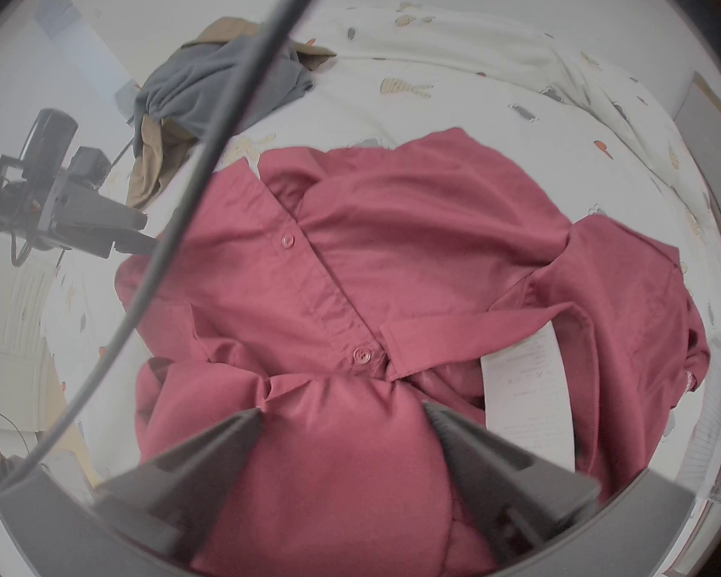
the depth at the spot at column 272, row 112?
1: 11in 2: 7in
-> 1
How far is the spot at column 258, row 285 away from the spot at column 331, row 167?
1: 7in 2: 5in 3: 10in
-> 2
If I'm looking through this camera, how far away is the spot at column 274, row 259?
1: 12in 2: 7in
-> 2
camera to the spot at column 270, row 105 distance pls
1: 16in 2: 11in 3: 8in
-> 2
